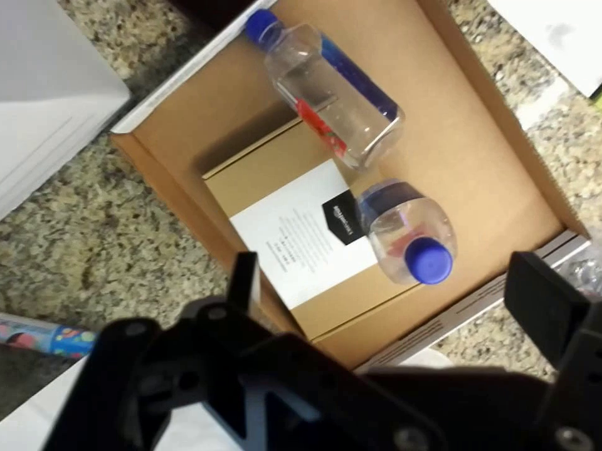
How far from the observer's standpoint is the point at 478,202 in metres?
0.510

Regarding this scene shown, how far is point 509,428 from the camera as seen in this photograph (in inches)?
3.24

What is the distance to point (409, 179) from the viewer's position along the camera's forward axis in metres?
0.502

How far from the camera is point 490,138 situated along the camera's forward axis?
0.487 m

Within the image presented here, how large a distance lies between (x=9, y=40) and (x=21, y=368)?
43.3cm

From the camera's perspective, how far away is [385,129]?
14.94 inches

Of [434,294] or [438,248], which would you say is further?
[434,294]

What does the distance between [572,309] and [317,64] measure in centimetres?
33.2

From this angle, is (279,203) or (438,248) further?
(279,203)

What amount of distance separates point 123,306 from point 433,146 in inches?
15.96

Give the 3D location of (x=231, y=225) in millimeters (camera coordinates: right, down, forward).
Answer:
(-78, 0, 518)

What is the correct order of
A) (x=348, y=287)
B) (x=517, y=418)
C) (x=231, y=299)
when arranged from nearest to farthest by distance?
1. (x=517, y=418)
2. (x=231, y=299)
3. (x=348, y=287)

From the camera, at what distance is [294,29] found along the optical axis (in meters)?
0.429

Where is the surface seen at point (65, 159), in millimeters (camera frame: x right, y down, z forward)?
(-249, -70, 487)

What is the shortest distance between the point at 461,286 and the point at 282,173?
0.252 meters

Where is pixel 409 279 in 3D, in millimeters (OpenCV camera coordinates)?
(84, 42, 355)

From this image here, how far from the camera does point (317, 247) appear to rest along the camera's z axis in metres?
0.501

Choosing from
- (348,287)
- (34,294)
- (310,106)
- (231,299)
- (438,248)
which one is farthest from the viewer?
(34,294)

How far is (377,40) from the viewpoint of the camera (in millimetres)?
458

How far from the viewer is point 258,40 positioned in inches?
17.32

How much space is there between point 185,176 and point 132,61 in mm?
128

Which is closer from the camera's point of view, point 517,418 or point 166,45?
point 517,418

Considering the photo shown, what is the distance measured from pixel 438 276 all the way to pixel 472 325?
28.9cm
